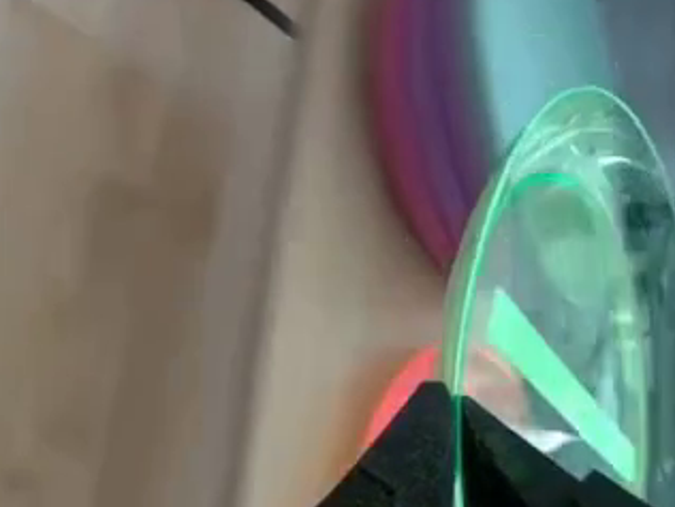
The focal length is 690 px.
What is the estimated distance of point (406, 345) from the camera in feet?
0.949

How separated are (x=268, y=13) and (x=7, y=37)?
179 millimetres

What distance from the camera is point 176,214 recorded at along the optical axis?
0.387m

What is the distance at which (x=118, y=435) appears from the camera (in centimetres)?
34.5

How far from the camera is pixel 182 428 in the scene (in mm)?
375

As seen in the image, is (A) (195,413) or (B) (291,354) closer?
(B) (291,354)

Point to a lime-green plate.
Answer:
(577, 306)

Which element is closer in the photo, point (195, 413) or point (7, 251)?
point (7, 251)

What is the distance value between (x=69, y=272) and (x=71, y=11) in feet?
0.414

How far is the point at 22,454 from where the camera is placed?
1.013 ft

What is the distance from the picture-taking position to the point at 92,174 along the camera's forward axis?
0.350 meters

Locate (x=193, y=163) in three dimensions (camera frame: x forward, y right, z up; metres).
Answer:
(0.399, -0.080, 0.050)

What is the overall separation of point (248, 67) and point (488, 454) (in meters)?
0.391

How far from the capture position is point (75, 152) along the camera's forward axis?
344 millimetres

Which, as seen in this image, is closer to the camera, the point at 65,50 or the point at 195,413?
the point at 65,50

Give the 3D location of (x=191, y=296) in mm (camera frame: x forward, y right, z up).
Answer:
(389, -80, -24)

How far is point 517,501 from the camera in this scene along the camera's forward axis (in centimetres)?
6.9

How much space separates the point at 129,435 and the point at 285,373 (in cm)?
15.3
